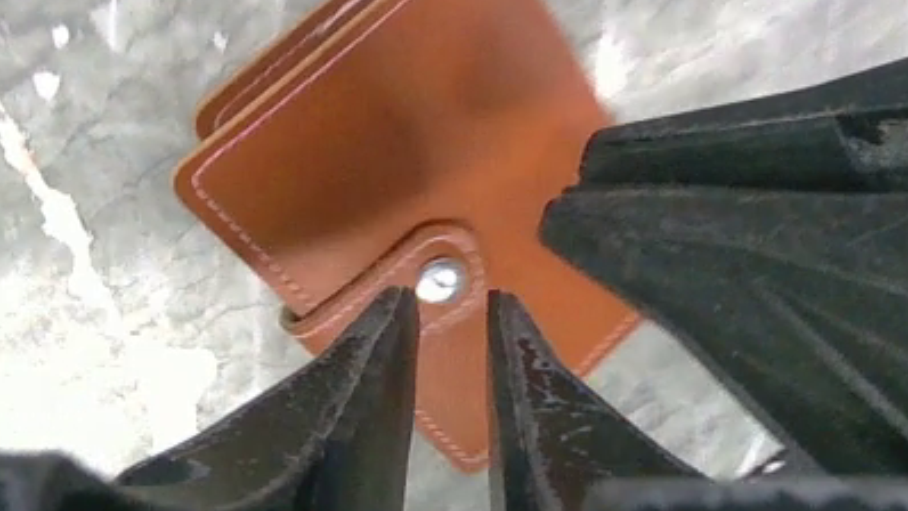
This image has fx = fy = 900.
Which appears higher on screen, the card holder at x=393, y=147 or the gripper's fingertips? The card holder at x=393, y=147.
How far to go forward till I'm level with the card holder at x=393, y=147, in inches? 1.4 inches.
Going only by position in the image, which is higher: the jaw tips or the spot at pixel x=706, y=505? The jaw tips.
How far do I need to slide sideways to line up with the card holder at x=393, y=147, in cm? 1.9 centimetres to the left.
